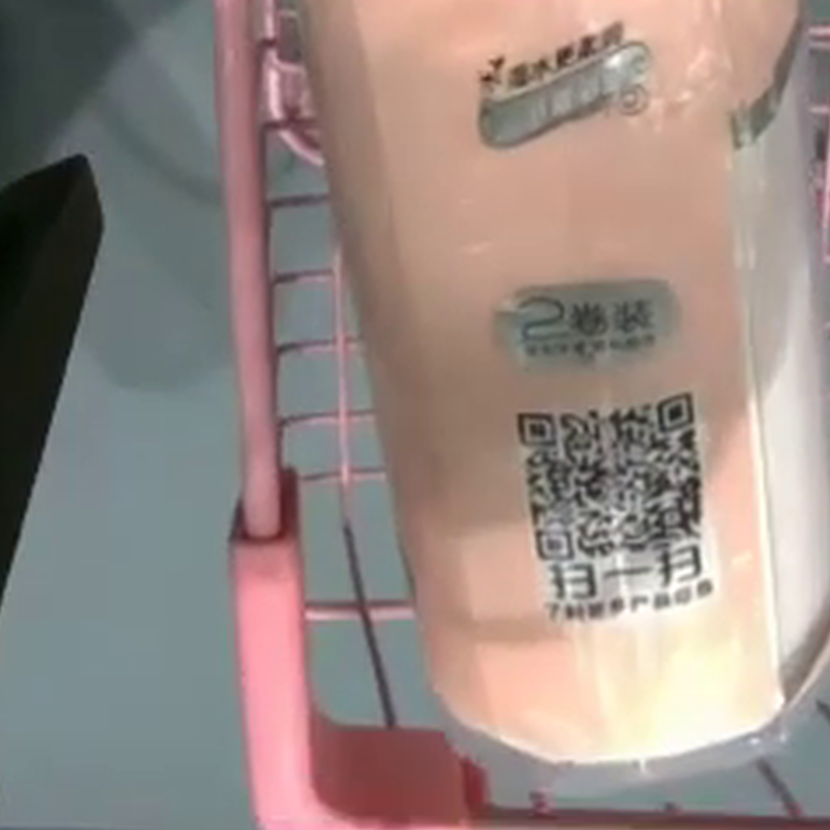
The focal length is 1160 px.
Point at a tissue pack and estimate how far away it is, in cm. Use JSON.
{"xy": [558, 138], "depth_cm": 16.0}
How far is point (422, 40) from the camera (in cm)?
16.1
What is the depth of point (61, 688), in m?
1.022
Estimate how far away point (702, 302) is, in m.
0.167
